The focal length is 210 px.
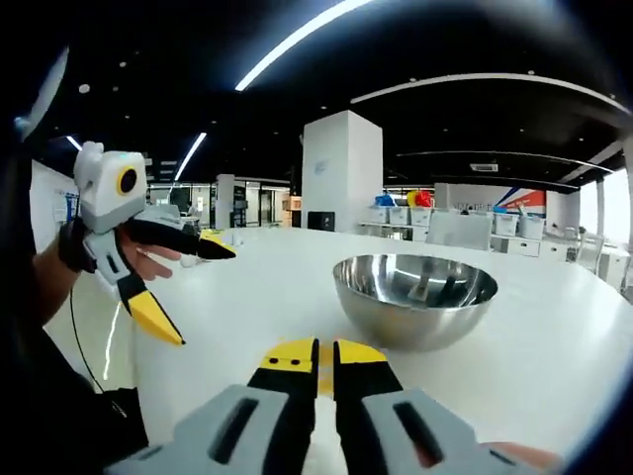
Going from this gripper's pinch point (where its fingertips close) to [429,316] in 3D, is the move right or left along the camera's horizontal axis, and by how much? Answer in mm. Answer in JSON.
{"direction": "right", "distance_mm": 68}

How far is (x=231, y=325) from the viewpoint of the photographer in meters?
0.257

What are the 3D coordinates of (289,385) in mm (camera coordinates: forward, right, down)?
(61, -13, 53)

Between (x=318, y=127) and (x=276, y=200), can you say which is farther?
(x=276, y=200)

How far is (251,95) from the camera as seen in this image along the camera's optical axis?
8.141ft

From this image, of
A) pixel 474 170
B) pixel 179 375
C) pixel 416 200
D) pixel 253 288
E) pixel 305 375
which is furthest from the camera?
pixel 474 170

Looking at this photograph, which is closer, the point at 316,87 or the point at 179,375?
the point at 179,375

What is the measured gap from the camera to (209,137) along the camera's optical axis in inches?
145.58

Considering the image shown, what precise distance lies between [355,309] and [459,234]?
126.8 centimetres

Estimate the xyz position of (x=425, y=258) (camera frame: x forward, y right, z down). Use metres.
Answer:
(0.303, 0.158, 0.033)

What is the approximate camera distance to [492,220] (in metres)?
0.971

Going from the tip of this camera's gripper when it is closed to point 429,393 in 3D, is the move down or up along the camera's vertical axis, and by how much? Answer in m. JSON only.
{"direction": "down", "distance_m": 0.090}

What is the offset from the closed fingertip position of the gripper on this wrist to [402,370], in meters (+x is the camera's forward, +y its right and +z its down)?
(0.050, 0.069, 0.084)

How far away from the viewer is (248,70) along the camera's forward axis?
1.727 meters

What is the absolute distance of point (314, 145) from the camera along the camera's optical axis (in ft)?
10.684

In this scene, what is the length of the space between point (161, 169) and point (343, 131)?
6.020m

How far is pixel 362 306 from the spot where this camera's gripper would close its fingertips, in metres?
0.052

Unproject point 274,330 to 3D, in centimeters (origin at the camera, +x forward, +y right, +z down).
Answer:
(25.8, -7.0, 12.4)

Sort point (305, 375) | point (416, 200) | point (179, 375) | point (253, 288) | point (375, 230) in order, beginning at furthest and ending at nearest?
point (375, 230), point (416, 200), point (253, 288), point (179, 375), point (305, 375)

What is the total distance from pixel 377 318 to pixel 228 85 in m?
3.304

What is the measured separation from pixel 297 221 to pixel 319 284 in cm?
335.1

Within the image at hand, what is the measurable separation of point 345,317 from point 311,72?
287.4 cm

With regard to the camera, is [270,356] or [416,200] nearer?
[270,356]

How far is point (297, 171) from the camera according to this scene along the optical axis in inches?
156.25

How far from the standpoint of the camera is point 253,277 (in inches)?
18.50

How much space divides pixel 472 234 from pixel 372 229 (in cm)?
199.9

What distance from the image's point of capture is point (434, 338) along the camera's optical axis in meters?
0.148
